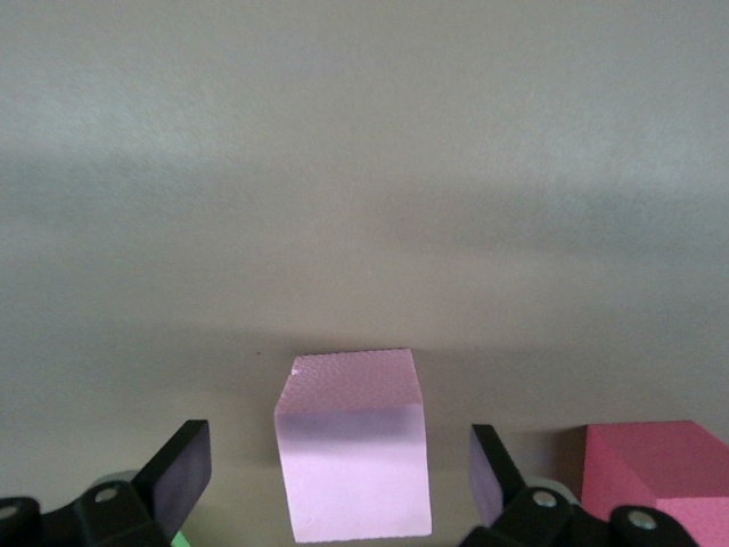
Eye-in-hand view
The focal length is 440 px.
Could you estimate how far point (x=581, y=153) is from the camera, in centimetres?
That's 20.3 cm.

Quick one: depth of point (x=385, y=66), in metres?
Somewhere near 0.195 m.

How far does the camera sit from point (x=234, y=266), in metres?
I'd estimate 0.216 m.

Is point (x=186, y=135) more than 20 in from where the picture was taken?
no

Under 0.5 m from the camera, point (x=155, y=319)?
yes

